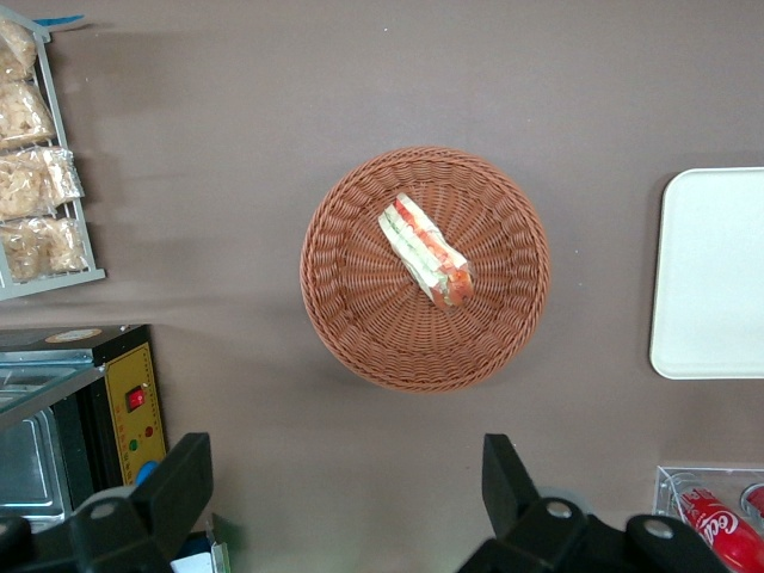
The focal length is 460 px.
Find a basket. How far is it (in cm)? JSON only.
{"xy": [346, 299], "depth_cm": 60.1}
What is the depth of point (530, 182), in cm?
57.6
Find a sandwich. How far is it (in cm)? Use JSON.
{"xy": [426, 250], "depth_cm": 50.2}
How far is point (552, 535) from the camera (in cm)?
9.5
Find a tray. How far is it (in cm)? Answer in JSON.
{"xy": [712, 273], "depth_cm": 58.0}
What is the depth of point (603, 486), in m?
0.64
